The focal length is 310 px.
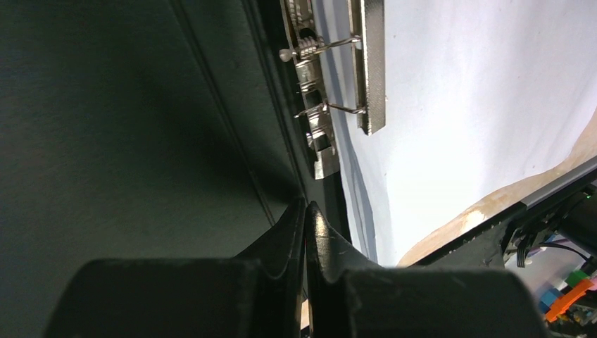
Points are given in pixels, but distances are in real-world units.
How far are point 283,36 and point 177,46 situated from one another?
35mm

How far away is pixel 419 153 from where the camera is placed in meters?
0.175

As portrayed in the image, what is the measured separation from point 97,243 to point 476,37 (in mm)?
190

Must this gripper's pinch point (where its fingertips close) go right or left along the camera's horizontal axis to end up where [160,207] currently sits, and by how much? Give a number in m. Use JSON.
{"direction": "left", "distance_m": 0.058}

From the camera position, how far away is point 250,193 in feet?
0.456

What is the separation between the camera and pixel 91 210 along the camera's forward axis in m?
0.110

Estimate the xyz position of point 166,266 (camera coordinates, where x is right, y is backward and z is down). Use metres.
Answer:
(-0.015, -0.033, 0.011)

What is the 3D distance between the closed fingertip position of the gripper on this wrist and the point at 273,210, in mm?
15

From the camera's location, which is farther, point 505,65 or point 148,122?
point 505,65

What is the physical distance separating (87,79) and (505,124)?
231 millimetres

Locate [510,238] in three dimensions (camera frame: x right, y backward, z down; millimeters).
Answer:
(226, -328, 76)

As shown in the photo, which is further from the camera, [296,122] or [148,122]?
[296,122]

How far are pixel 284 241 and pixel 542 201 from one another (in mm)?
353

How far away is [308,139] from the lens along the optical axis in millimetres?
131

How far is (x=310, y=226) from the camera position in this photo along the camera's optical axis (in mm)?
109

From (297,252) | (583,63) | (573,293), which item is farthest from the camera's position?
(573,293)

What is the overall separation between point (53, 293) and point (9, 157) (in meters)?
0.065

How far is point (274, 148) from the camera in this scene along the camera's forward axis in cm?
13.0

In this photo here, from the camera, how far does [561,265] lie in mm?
574

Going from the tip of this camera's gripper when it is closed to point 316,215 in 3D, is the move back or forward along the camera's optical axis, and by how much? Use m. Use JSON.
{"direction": "back", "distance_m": 0.030}

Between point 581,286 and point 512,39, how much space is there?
0.777 metres

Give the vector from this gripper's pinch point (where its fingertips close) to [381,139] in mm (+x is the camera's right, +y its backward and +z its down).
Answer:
(39, -3, -34)

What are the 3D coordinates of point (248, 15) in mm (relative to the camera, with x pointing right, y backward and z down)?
(-17, -96, -49)

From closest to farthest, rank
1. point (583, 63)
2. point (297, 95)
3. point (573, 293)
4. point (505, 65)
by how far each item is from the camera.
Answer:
point (297, 95) < point (505, 65) < point (583, 63) < point (573, 293)

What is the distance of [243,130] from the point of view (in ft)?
0.389

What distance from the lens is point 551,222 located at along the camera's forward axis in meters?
0.346
